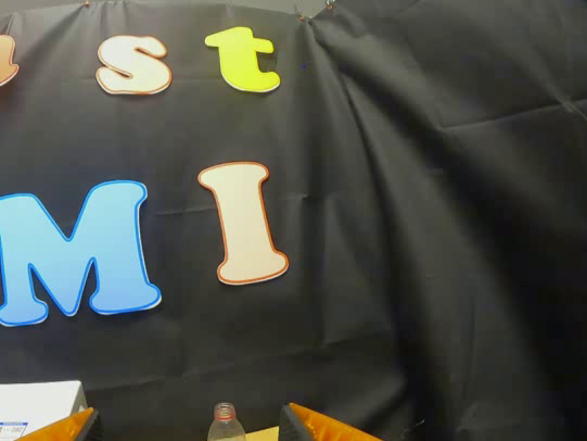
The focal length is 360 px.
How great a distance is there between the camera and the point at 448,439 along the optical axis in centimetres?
60.8

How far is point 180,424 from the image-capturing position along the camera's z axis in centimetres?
57.0

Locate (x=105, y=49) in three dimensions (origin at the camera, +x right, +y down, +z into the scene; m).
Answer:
(-0.405, -0.501, 0.665)

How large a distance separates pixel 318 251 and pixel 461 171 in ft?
1.290

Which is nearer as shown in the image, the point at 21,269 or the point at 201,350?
the point at 21,269

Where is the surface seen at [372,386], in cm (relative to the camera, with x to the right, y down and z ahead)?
(22.2, 43.5, 74.8)

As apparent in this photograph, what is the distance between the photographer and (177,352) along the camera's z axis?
0.610 meters

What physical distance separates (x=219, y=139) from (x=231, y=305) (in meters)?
0.413

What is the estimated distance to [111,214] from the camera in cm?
60.5

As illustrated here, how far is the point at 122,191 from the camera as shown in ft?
2.048

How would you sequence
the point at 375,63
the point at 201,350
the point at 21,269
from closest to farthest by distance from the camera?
the point at 21,269, the point at 201,350, the point at 375,63

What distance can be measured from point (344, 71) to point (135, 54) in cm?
54.5

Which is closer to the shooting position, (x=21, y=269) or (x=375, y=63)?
(x=21, y=269)

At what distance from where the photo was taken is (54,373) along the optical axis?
0.483 metres

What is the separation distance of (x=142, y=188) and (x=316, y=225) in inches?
15.44

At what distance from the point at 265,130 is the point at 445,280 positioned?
55.8 cm

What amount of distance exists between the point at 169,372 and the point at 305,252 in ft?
1.348

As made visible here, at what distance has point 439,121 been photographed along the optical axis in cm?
71.5

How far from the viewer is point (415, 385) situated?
727mm

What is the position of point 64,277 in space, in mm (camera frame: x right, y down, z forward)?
(-424, 114, 536)

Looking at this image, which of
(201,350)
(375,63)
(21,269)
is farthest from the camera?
(375,63)

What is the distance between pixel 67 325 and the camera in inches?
20.48

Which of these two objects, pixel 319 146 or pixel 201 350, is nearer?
pixel 201 350
